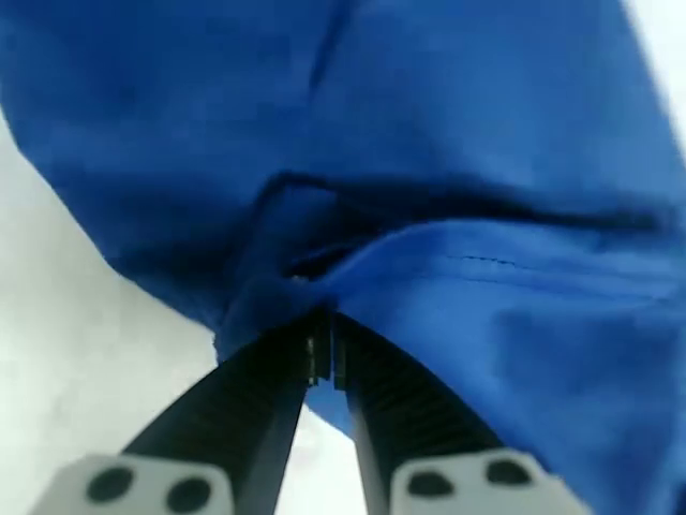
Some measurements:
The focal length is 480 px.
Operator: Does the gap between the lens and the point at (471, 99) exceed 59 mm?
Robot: yes
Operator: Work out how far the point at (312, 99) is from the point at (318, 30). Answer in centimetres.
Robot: roughly 1.6 cm
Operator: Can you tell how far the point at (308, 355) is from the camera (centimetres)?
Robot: Approximately 12.2 cm.
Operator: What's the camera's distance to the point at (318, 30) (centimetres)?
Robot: About 12.0 cm from the camera.
